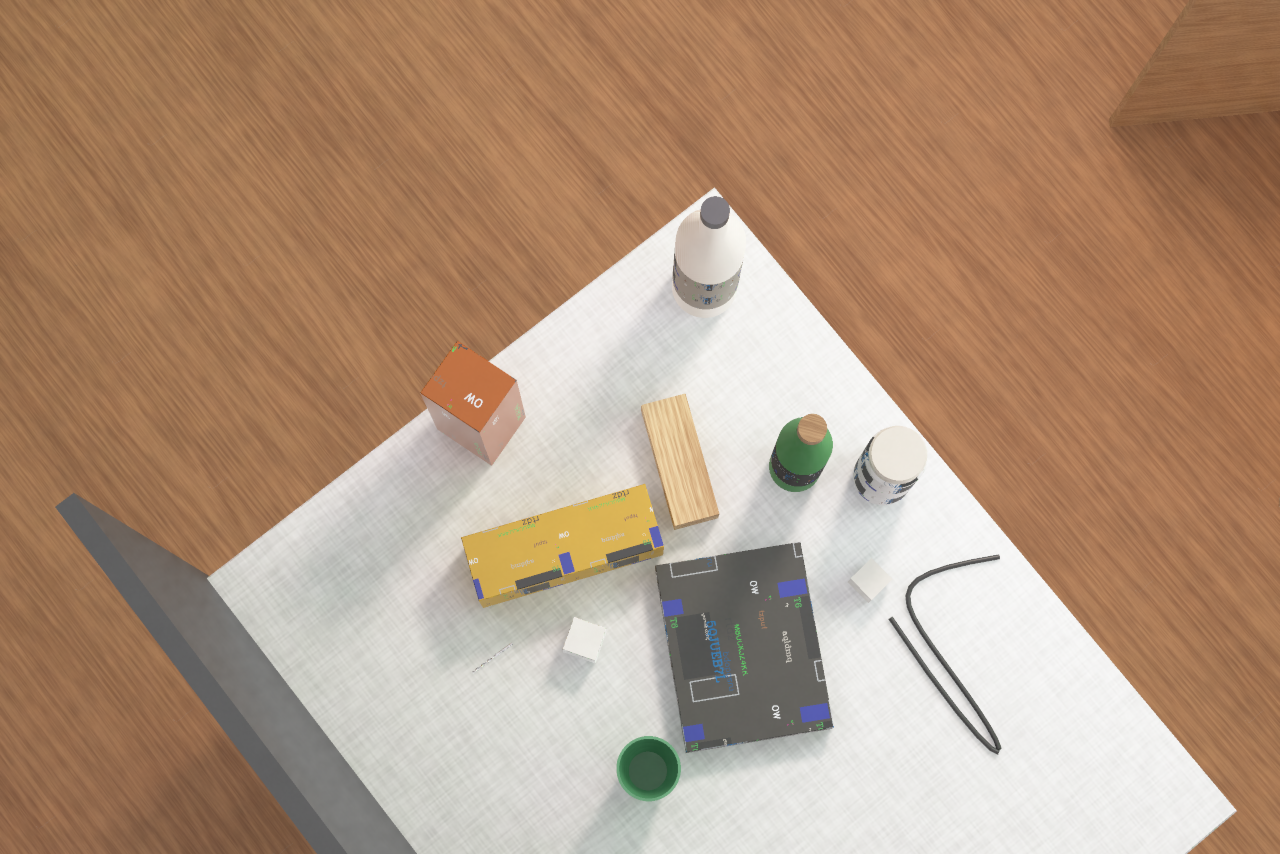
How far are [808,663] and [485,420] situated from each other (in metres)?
0.457

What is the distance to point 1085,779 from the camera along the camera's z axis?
7.615 ft

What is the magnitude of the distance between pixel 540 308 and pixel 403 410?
0.902 ft

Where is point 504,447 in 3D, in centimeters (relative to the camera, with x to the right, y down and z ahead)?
(-15.4, 2.3, 238.6)

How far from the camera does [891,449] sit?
2.240 metres

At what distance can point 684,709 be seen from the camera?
2.303 meters

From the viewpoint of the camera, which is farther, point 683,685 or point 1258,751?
point 1258,751

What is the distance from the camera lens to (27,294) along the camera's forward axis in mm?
3378

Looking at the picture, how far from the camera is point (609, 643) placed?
2347mm

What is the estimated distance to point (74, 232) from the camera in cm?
339.8

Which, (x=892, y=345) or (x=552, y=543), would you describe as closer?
(x=552, y=543)

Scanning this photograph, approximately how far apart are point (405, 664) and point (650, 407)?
0.398 metres

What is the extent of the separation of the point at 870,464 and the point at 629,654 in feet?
1.149

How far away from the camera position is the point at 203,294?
11.088 feet

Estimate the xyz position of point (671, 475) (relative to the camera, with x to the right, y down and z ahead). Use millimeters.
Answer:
(35, 54, 2348)

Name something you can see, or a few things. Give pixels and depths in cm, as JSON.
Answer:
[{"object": "jar", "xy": [890, 465], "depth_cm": 223.6}]

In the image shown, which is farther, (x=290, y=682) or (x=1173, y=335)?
(x=1173, y=335)

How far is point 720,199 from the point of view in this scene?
2.133m
